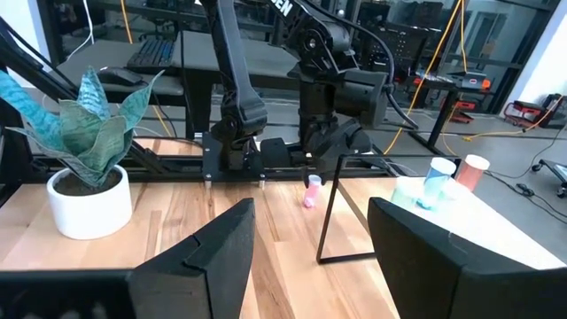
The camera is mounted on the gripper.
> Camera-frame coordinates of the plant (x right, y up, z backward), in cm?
(-25.0, 2.7, -34.6)
